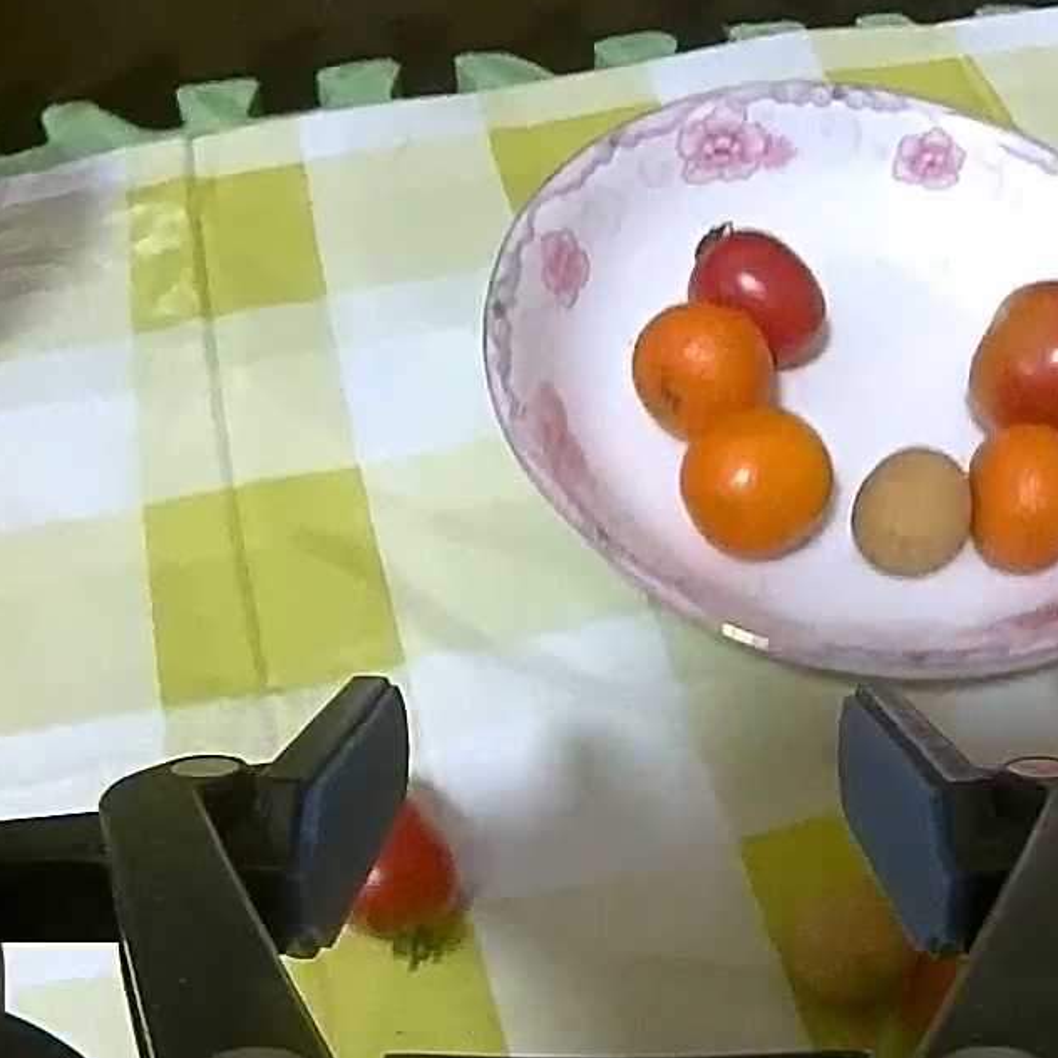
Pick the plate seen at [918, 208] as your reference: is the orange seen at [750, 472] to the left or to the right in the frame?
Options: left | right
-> left
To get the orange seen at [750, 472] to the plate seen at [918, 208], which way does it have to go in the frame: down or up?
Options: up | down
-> up
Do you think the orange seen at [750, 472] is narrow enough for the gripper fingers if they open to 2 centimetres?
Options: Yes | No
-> No
